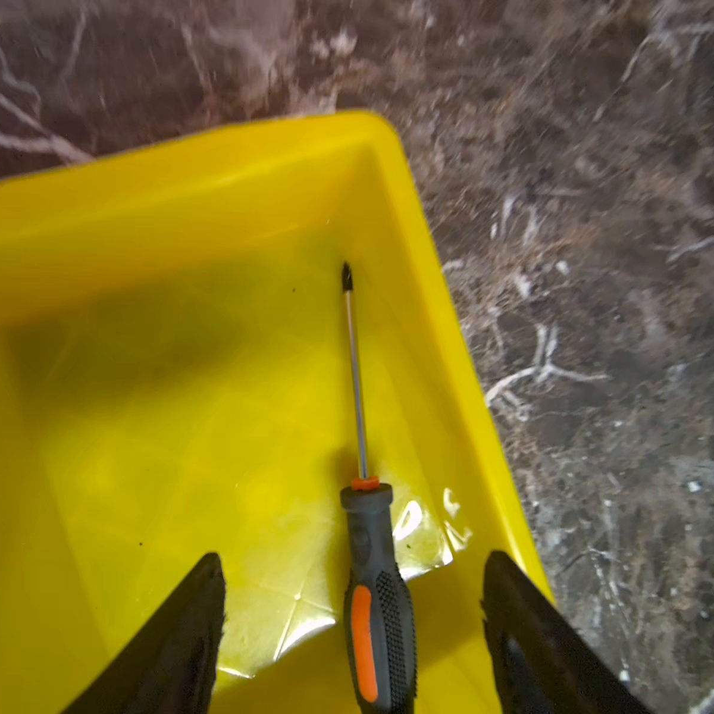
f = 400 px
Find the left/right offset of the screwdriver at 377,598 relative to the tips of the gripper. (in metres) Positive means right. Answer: +0.012
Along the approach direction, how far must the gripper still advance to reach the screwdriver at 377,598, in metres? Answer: 0.046
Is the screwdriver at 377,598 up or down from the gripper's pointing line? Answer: down
